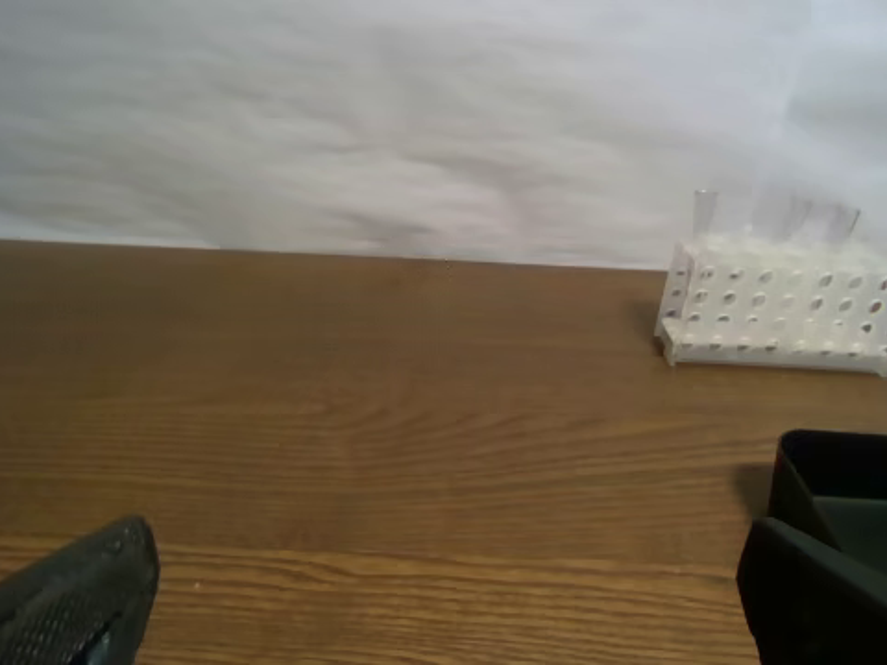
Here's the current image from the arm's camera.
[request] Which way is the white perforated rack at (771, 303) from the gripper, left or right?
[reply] right
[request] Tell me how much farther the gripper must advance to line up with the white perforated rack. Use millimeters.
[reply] 330
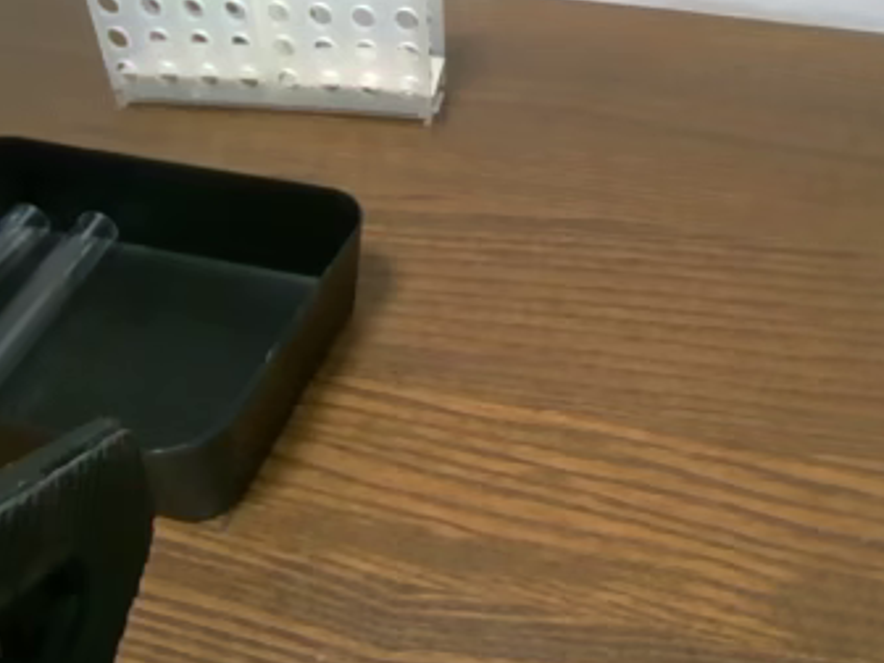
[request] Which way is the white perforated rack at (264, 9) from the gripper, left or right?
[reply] left
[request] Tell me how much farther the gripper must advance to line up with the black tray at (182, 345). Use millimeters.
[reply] 167
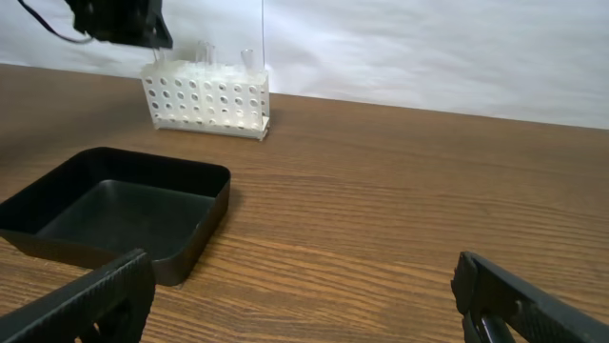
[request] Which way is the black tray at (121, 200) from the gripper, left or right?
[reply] left
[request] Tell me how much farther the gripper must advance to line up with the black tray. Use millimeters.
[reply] 193
